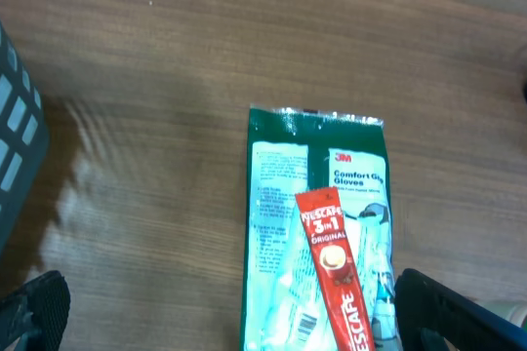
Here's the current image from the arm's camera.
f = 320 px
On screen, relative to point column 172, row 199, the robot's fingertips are lower.
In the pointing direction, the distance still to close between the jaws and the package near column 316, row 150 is 20.3 cm.
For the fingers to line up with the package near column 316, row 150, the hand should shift 7.6 cm to the right.
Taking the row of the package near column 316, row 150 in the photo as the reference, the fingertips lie below it.
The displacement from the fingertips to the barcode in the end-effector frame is 5.2 cm to the right, 11.7 cm down and 8.3 cm forward.
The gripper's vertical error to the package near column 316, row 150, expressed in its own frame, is 3.5 cm down.
